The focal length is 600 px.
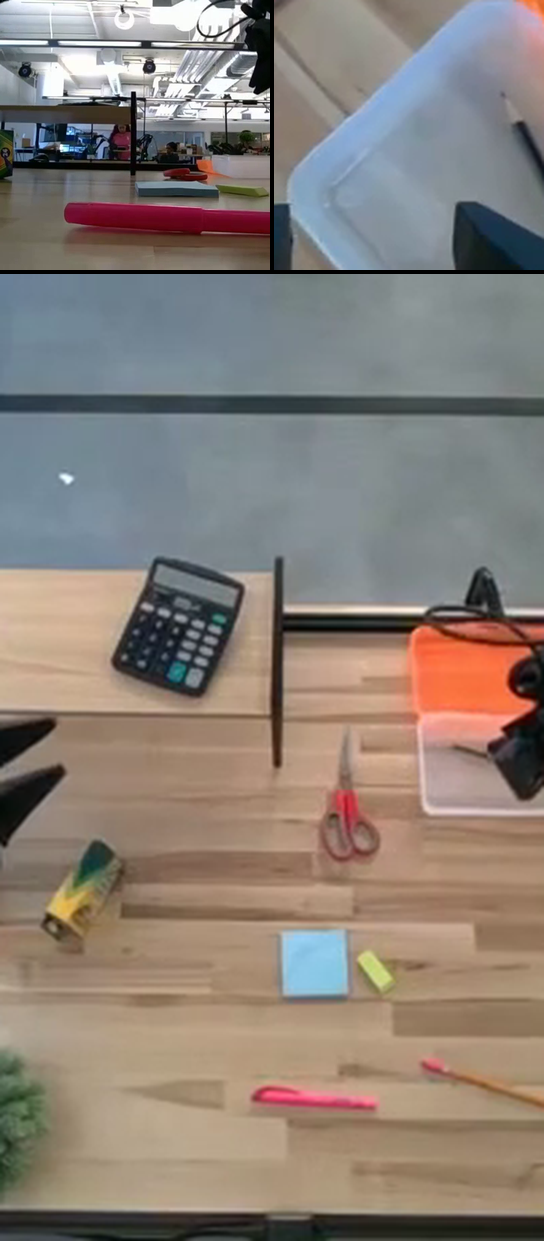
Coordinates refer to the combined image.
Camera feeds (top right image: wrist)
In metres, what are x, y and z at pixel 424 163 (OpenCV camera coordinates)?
(0.007, 0.014, 0.289)

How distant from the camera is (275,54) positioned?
12.11 inches

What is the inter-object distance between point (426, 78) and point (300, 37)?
0.070m

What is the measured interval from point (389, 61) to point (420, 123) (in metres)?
0.035

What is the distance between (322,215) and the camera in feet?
0.933

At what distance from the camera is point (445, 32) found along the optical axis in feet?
0.884

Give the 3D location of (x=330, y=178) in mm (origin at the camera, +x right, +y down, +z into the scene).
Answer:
(-38, 21, 287)

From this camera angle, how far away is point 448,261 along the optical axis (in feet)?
0.915

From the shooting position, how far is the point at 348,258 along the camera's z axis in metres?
0.280

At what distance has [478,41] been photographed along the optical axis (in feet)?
0.974

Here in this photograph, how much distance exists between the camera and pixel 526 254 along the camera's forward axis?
8.7cm

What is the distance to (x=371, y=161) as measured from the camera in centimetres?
29.1

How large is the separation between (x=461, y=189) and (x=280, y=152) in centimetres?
9.0
